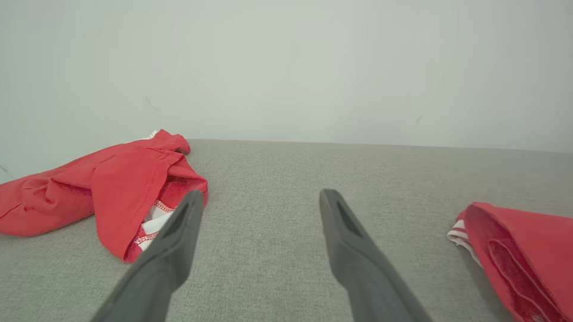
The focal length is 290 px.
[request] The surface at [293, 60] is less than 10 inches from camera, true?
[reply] No.
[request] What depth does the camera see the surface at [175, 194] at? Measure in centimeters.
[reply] 29.5 centimeters.
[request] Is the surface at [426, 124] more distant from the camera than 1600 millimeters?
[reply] No.
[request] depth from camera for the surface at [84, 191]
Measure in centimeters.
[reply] 28.2 centimeters.
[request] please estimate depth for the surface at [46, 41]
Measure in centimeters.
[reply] 57.7 centimeters.
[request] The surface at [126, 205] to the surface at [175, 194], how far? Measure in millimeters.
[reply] 49 millimeters.
